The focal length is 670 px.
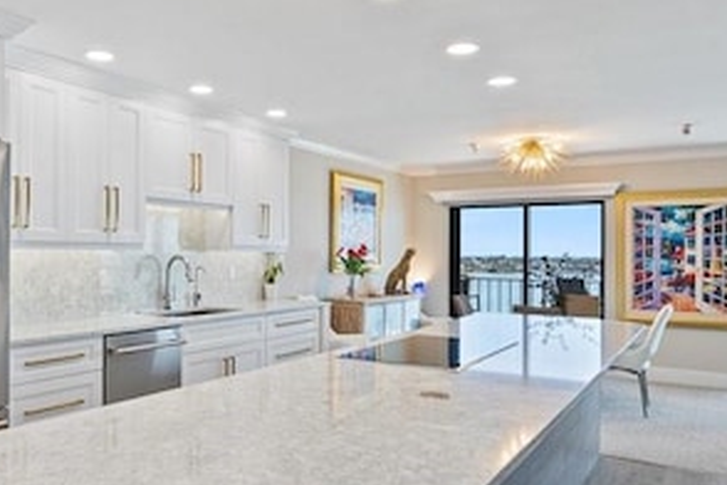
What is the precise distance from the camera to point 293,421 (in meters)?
1.73

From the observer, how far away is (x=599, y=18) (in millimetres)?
3331

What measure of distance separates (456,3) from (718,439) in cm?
399

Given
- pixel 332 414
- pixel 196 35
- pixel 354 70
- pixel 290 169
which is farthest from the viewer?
pixel 290 169

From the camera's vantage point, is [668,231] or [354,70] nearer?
[354,70]

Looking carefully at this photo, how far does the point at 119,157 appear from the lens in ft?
13.5

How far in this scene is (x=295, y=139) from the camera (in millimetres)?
6217

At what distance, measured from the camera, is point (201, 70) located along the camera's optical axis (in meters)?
3.98

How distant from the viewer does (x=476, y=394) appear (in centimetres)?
210

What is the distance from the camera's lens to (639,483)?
4.14 meters

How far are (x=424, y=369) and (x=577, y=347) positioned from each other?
1.04 meters

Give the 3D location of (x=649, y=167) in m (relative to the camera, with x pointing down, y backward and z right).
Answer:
(-0.80, -7.70, 3.02)

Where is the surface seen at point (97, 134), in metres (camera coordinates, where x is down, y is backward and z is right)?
(-0.66, -3.95, -1.65)

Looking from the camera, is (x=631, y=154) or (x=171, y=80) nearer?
(x=171, y=80)

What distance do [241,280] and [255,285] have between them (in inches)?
8.5

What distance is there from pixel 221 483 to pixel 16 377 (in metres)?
2.29

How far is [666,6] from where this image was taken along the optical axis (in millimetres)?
3187

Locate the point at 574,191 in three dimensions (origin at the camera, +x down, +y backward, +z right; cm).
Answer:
(-55, -792, 232)

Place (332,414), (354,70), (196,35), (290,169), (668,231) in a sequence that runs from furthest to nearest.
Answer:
(668,231) > (290,169) > (354,70) > (196,35) > (332,414)

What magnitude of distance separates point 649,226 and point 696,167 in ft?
2.44

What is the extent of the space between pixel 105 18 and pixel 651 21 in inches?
102

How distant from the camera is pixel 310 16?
10.3ft

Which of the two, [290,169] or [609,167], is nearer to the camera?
[290,169]
